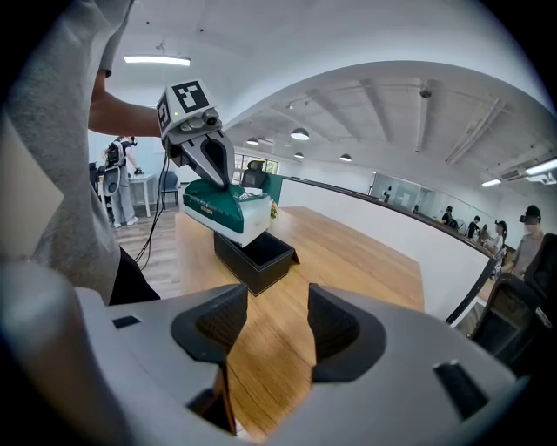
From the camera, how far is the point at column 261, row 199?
The point at column 261, row 199 sits about 20.2 cm away.
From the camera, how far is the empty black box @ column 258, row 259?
The empty black box @ column 258, row 259 sits about 41.2 cm away.
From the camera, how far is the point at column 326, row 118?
The point at column 326, row 118 sits about 383.8 cm away.
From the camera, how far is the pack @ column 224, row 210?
The pack @ column 224, row 210 sits about 18.4 cm away.
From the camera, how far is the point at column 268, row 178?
The point at column 268, row 178 sits about 168.8 cm away.
